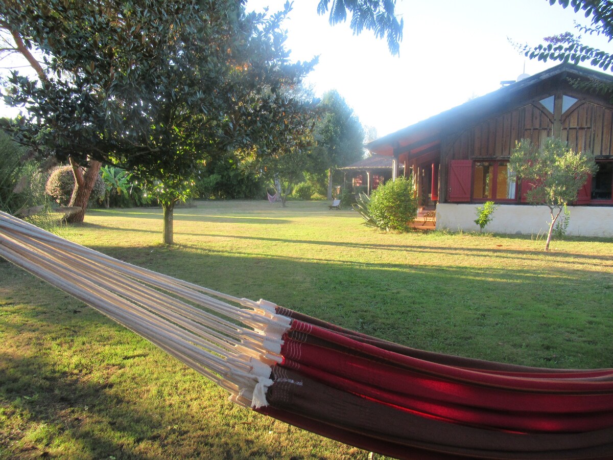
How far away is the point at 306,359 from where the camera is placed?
1405 mm

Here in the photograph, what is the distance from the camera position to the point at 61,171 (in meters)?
13.8

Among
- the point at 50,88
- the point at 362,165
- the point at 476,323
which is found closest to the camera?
the point at 476,323

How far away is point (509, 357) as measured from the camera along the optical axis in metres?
2.98

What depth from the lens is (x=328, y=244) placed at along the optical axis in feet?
28.8

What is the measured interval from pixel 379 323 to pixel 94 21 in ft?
13.6

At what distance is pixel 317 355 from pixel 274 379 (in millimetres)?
163

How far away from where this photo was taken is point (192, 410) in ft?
7.47

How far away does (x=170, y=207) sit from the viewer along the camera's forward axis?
7.82 metres

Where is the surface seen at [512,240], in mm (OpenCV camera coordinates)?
(4686, 239, 9484)

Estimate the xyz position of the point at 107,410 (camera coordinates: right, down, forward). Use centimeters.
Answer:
(-106, 96, 221)

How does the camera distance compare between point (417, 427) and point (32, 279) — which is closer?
point (417, 427)

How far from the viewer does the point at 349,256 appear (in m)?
7.28

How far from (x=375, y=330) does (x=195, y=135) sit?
3.75 metres

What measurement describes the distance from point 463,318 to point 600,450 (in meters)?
2.41

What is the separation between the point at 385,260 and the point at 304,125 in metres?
2.55

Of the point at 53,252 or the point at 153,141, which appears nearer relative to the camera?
the point at 53,252

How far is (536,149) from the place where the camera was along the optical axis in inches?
333

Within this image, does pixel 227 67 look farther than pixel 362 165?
No

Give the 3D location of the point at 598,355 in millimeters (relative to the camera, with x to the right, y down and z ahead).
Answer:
(2146, 926, 3059)

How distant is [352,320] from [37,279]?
3889mm

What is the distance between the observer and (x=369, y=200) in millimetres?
11938

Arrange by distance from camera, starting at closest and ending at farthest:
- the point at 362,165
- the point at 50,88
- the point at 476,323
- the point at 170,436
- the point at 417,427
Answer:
the point at 417,427 → the point at 170,436 → the point at 476,323 → the point at 50,88 → the point at 362,165
